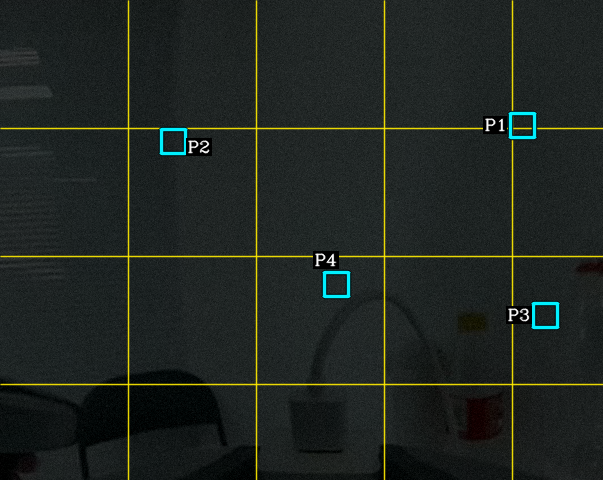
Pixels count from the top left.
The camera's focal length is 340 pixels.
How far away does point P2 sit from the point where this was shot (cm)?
123.0 cm.
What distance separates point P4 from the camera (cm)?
64.7 cm.
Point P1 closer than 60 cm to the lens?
Yes.
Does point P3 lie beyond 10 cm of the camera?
Yes.
